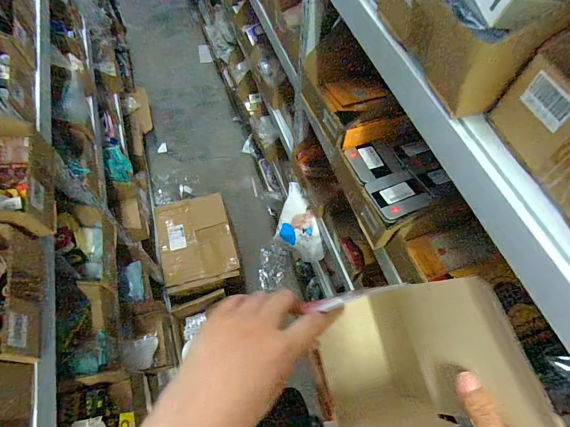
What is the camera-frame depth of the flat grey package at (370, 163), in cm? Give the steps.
Edges: (352, 169), (395, 154)
Actual size parallel to the image plane ≈ 8.3 cm
Size in the image = sqrt((395 - 352)^2 + (169 - 154)^2) = 46 px
Focal length ≈ 330 px
Distance from the camera = focal length * actual size / size in the image = 330 * 8.3 / 46 = 59.5 cm
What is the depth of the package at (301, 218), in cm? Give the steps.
Edges: (290, 181), (314, 262)
Actual size parallel to the image plane ≈ 27.9 cm
Size in the image = sqrt((314 - 290)^2 + (262 - 181)^2) = 84 px
Distance from the camera = focal length * actual size / size in the image = 330 * 27.9 / 84 = 109.6 cm
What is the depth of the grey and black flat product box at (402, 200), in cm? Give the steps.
Edges: (378, 211), (426, 187)
Actual size parallel to the image plane ≈ 9.1 cm
Size in the image = sqrt((426 - 378)^2 + (211 - 187)^2) = 54 px
Distance from the camera = focal length * actual size / size in the image = 330 * 9.1 / 54 = 55.6 cm
